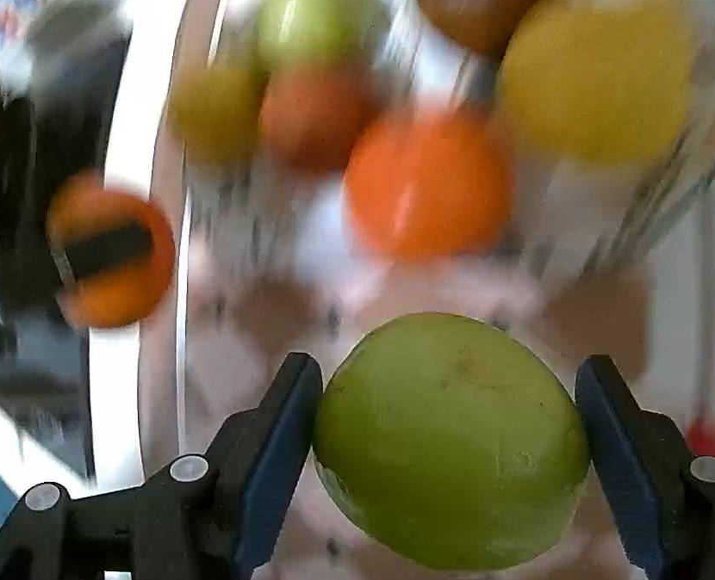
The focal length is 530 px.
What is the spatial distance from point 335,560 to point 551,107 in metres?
0.228

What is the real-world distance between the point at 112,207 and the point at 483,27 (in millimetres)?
143

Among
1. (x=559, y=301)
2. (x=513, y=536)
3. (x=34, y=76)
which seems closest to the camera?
(x=513, y=536)

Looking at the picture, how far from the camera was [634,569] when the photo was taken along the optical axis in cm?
16.5

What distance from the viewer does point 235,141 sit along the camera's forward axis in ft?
0.758

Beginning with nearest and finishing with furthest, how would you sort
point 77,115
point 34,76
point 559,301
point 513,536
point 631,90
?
point 513,536, point 631,90, point 559,301, point 77,115, point 34,76

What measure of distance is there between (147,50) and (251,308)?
25.0 centimetres

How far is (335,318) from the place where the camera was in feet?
0.816

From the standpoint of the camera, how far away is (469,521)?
0.088m

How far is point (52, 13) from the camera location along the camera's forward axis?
0.457 m

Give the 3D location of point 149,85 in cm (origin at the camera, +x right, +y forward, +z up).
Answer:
(-16.6, 36.6, 15.0)

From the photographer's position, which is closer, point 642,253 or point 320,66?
point 642,253

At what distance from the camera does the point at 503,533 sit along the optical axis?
88 millimetres

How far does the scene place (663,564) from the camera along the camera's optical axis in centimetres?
5.7

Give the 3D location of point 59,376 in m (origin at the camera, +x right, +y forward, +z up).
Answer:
(-0.267, 0.415, -0.082)

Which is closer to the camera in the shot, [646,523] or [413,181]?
[646,523]

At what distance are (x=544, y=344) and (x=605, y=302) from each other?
0.028 metres

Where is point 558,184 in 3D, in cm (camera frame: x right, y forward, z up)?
(7.3, 18.1, 3.8)

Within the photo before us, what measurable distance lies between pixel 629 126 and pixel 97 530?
148 millimetres

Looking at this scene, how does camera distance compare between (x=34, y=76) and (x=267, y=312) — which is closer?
(x=267, y=312)

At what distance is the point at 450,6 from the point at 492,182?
0.063 meters

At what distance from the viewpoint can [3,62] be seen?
22.11 inches

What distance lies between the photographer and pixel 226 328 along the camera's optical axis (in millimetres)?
292
